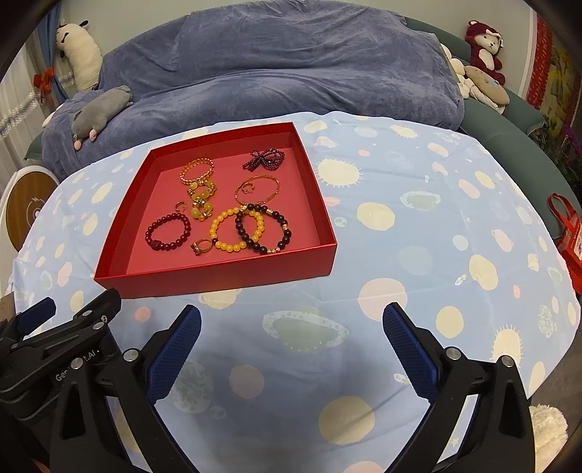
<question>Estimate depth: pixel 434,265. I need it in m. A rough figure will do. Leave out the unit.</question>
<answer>0.21</answer>
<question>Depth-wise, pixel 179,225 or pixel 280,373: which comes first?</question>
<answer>pixel 280,373</answer>
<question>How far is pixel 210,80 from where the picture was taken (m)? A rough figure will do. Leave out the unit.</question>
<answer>0.88</answer>
